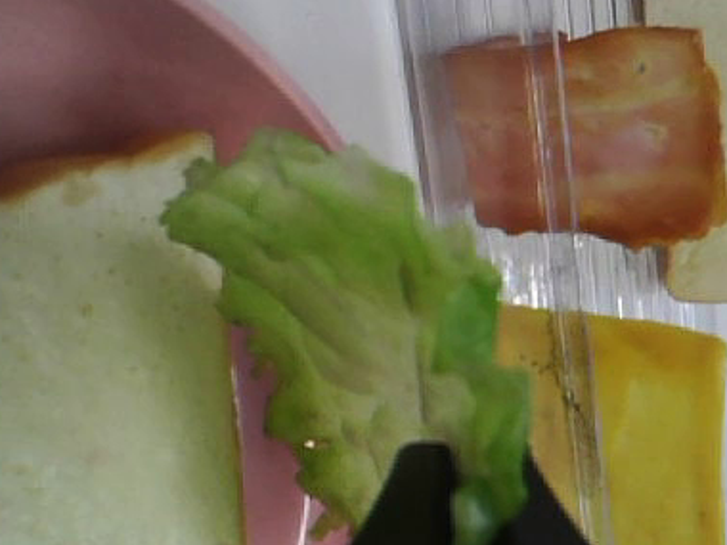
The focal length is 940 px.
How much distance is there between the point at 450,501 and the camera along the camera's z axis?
101 mm

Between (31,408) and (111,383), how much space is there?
0.013 m

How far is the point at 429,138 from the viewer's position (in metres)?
0.237

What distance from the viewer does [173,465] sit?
6.68 inches

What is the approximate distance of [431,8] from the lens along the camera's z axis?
8.97 inches

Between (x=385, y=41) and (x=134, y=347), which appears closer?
(x=134, y=347)

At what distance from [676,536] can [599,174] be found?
82mm

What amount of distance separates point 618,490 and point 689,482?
2.1cm

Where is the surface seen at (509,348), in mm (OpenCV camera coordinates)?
(36, 19, 233)

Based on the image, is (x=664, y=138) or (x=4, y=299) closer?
(x=4, y=299)

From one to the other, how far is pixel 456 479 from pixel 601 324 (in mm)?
113

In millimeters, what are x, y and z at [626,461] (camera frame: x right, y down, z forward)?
(60, 43, 210)

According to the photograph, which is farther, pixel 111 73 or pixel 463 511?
pixel 111 73

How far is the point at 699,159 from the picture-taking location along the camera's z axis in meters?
0.177

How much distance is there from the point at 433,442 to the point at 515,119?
0.110m

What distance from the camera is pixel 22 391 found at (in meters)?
0.152

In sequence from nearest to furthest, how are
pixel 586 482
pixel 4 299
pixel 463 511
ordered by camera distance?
pixel 463 511 → pixel 4 299 → pixel 586 482

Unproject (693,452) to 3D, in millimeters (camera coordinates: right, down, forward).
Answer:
(70, 38, 195)

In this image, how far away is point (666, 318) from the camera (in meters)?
0.316

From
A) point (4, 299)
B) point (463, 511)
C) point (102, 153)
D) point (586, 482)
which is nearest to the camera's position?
point (463, 511)

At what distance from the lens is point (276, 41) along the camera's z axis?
0.209 meters

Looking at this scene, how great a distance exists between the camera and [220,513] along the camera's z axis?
177mm
